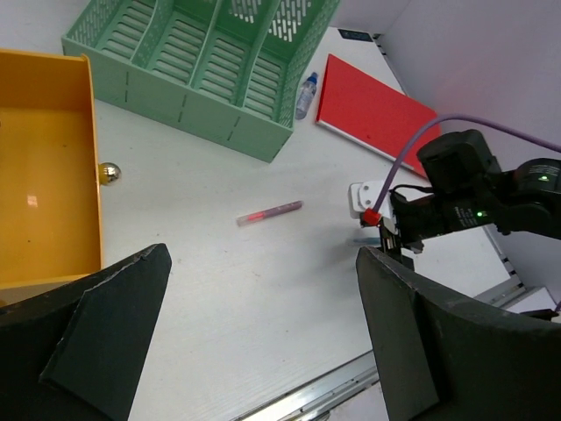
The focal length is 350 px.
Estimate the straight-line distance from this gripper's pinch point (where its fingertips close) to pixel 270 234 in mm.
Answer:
379

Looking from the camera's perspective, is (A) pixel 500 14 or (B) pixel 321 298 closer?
(B) pixel 321 298

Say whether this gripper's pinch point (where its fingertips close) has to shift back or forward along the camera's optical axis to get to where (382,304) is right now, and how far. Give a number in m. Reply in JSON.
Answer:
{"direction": "back", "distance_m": 0.035}

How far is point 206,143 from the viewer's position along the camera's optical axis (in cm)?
55.2

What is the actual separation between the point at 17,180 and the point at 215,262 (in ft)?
0.797

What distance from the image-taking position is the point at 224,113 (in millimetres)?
501

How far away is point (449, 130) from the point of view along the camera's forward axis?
841 millimetres

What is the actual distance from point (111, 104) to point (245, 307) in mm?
359

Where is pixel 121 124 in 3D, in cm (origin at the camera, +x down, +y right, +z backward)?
(-13.3, -22.6, -50.6)

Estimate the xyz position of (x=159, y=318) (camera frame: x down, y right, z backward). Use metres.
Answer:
(0.128, -0.140, -0.417)

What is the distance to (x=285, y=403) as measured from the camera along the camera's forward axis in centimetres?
43.6

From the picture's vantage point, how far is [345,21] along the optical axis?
86.3 centimetres

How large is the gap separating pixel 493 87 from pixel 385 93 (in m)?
0.229

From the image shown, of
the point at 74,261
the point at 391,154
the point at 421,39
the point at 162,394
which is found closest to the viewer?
the point at 74,261

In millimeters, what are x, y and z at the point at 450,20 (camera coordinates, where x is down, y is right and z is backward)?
(-453, 414, -799)

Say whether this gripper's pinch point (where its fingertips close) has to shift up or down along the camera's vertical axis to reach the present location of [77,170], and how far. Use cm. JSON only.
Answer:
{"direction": "up", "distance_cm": 6.2}

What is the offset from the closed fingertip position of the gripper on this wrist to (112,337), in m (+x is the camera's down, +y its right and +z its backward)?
(0.020, -0.042, 0.049)

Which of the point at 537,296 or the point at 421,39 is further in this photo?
the point at 421,39

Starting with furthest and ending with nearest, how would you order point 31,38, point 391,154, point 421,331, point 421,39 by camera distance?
1. point 421,39
2. point 391,154
3. point 31,38
4. point 421,331

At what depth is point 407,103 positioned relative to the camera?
0.822 metres

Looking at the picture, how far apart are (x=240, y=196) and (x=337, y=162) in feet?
0.719

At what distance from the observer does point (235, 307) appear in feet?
1.510

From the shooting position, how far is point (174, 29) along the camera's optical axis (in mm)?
624

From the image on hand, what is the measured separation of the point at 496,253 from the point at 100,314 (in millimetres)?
855

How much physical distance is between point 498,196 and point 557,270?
0.500 m

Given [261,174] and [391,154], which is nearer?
[261,174]

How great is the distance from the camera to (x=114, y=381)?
0.102 m
